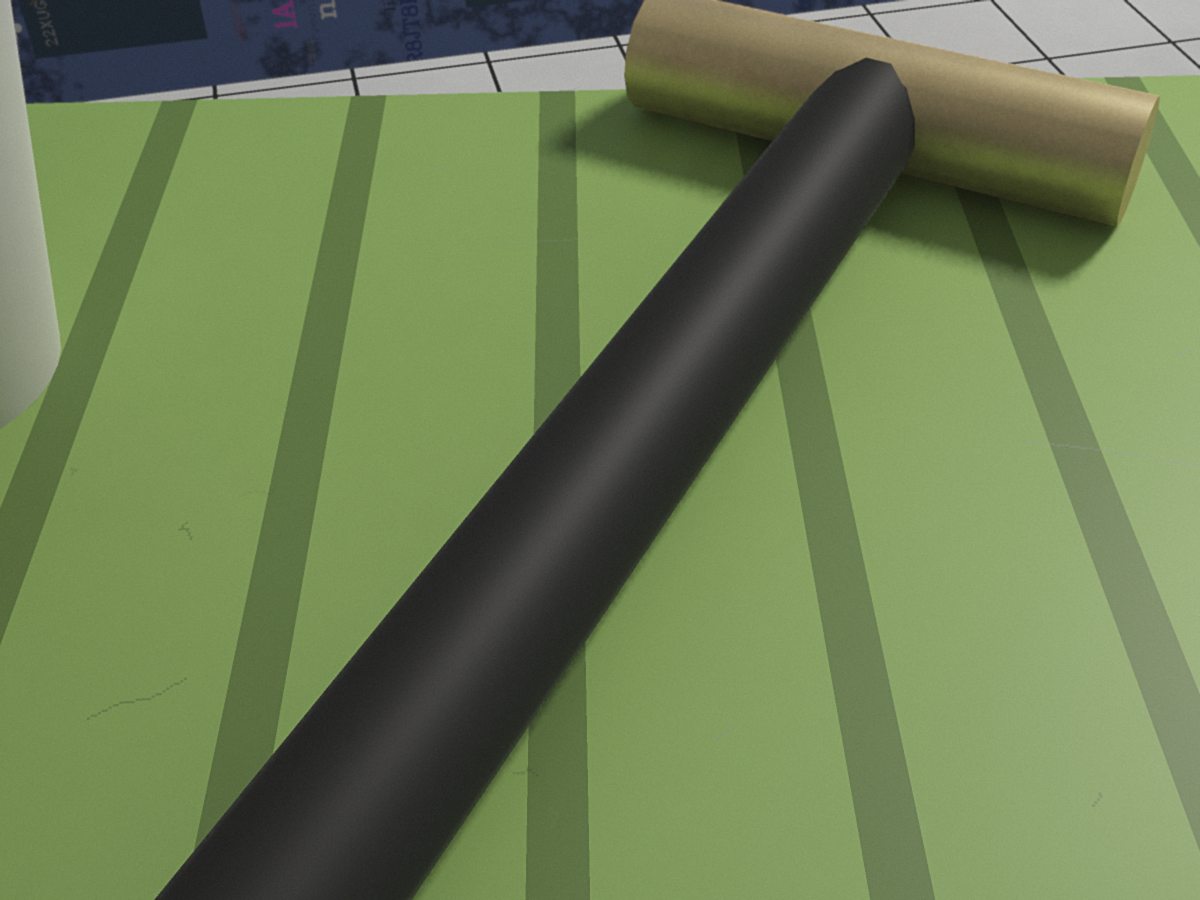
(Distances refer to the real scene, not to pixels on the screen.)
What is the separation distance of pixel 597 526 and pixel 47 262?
0.122 meters

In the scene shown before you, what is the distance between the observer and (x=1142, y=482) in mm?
243

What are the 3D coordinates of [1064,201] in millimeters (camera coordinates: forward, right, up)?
(292, 94, 50)

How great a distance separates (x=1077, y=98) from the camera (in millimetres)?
286

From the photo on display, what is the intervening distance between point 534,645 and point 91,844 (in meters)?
0.066

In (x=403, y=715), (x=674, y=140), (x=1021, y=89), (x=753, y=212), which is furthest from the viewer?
(x=674, y=140)

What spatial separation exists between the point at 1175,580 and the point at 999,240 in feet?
0.308

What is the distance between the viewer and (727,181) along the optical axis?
313mm

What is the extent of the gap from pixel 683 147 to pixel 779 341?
89 millimetres

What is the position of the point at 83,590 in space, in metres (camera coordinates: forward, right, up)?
(0.229, -0.082, -0.022)

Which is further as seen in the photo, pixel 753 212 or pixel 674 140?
pixel 674 140

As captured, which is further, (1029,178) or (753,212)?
(1029,178)

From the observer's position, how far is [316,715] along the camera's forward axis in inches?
7.16

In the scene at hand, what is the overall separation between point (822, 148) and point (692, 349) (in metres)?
0.065

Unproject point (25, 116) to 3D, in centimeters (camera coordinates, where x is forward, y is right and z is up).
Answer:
(24.1, -9.6, 5.6)

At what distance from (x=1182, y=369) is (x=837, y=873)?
0.418 ft

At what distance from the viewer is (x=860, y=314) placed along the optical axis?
27.8 centimetres

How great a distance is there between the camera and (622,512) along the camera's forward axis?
0.211 m

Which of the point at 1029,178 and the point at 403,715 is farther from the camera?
the point at 1029,178

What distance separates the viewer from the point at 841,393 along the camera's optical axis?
0.261 metres

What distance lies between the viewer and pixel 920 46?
11.88 inches

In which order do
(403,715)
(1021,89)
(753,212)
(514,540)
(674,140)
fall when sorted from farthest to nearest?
(674,140), (1021,89), (753,212), (514,540), (403,715)

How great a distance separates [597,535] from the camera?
0.679ft
